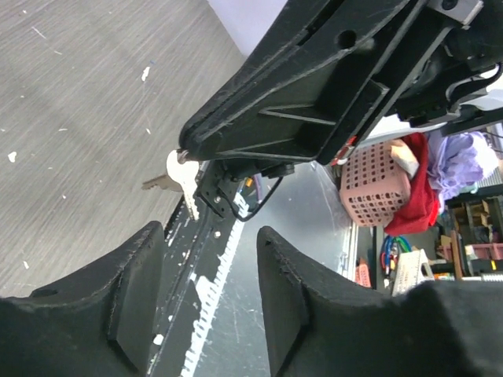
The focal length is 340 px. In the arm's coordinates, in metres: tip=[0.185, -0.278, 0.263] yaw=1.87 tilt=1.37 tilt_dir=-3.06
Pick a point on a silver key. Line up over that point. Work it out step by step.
Silver key: pixel (182, 172)
Going straight down, the gripper lands at: (11, 284)
Error right in the image ≈ -0.016 m (measured in the arm's xy plane; from this camera angle, the point appears right of the landing spot)
Error up in the image ≈ 0.023 m
Image right, in the arm's axes = (cos(yaw), sin(yaw)) = (cos(1.87), sin(1.87)) = (-0.295, 0.956)
Image up, in the arm's axes = (-sin(yaw), cos(yaw)) = (-0.956, -0.295)
Move = error right × image right + error up × image up = -0.016 × (-0.295, 0.956) + 0.023 × (-0.956, -0.295) = (-0.017, -0.022) m
Goal = tip + move = (0.185, -0.278) + (-0.017, -0.022) = (0.168, -0.300) m
Length of the move = √((-0.017)² + (-0.022)²) = 0.028 m
Lined up before the move (within 0.02 m)? 0.028 ≥ 0.02, so no
